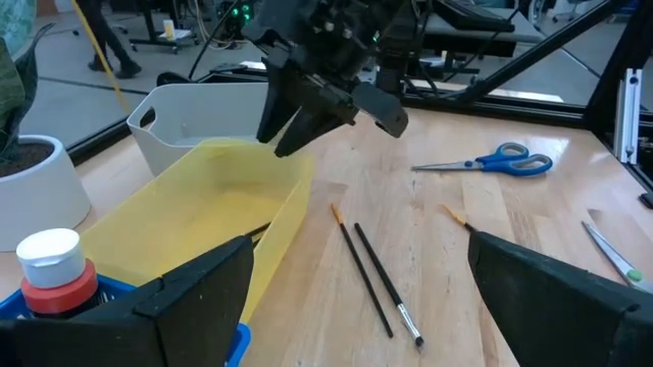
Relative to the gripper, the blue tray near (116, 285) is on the left.
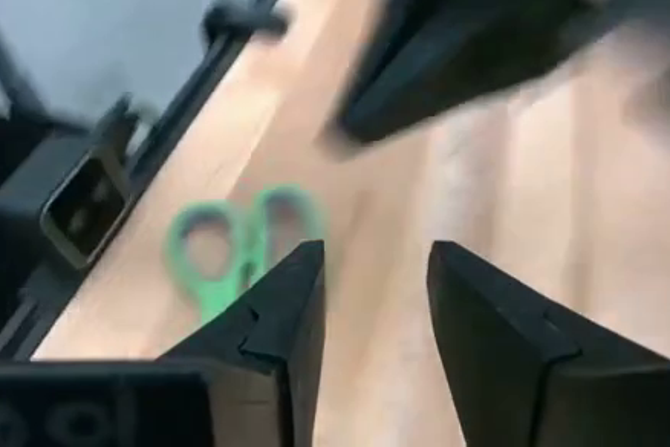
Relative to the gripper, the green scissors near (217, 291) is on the left.
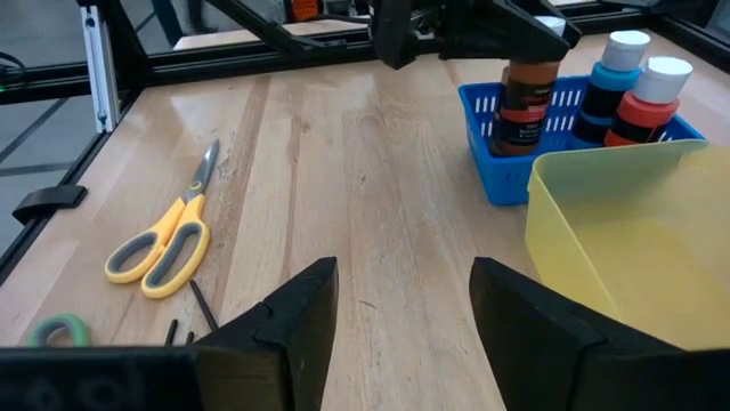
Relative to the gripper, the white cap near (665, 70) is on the right.
